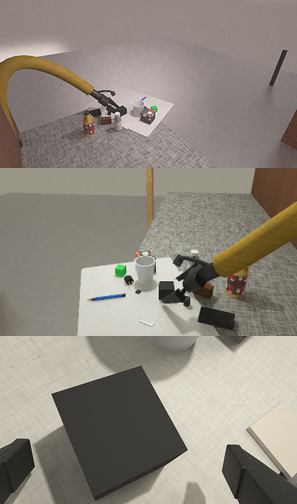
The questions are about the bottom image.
(1) does the tile seen at <278, 436> fall within 0.3 meters of gripper tips
Return a boolean.
Solution: True
